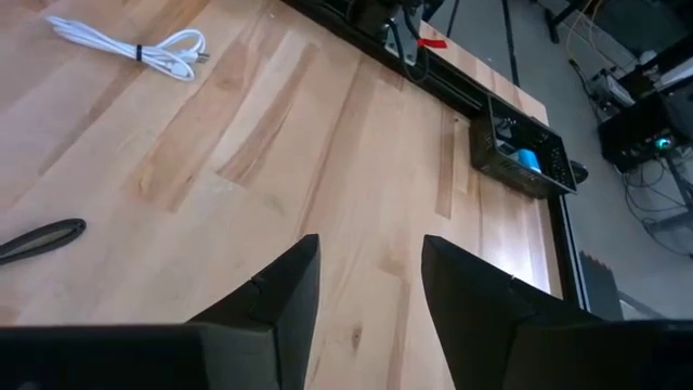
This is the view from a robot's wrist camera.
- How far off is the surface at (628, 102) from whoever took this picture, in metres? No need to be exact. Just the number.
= 3.30
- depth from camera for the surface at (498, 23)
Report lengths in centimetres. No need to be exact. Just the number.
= 324
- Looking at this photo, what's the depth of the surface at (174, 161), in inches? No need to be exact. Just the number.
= 11
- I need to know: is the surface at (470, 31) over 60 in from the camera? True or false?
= True
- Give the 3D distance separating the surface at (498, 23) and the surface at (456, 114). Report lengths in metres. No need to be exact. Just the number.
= 3.33
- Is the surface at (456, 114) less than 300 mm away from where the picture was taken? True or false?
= False
